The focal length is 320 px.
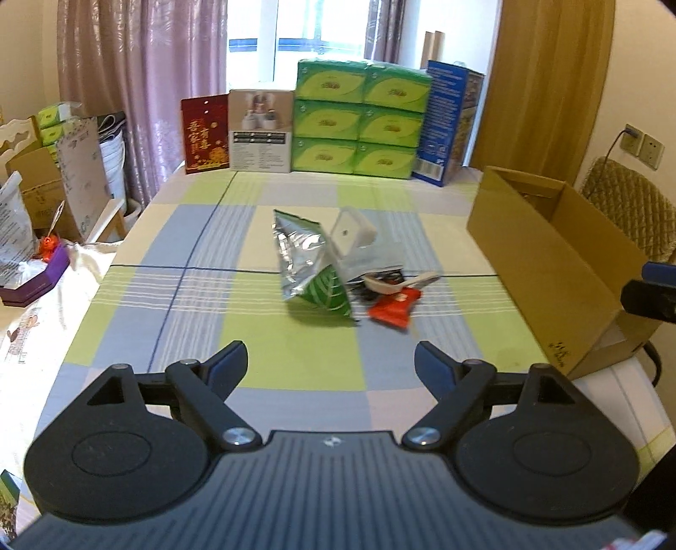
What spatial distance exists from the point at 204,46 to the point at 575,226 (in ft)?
5.107

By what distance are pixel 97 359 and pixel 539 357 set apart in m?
0.519

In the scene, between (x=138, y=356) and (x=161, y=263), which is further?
(x=161, y=263)

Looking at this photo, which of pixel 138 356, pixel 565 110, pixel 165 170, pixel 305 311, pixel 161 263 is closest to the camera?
pixel 138 356

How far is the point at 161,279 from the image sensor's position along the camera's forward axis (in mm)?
371

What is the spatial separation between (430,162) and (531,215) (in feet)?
1.124

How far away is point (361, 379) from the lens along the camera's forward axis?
29.5cm

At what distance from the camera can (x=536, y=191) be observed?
1.597 feet

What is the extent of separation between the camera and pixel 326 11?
4.099 feet

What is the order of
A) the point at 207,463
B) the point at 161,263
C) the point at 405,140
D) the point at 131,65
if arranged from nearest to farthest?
1. the point at 207,463
2. the point at 161,263
3. the point at 405,140
4. the point at 131,65

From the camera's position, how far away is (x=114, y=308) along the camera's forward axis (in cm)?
32.2

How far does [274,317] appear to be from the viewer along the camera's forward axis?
0.347 m

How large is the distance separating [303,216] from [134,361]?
13.49 inches

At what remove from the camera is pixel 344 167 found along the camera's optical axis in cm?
64.7

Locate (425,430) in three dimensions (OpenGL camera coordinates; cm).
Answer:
(2.1, -3.6, -6.2)

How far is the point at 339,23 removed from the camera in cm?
130.2

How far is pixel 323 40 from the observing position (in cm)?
136.9

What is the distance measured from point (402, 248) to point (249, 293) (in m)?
0.238

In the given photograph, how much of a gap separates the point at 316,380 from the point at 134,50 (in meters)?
1.610

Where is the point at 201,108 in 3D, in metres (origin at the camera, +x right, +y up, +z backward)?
(-0.253, 0.315, -0.519)

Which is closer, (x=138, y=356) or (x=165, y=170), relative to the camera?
(x=138, y=356)

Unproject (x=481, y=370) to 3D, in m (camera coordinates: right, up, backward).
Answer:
(0.049, -0.033, -0.091)

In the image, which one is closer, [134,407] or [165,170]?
[134,407]
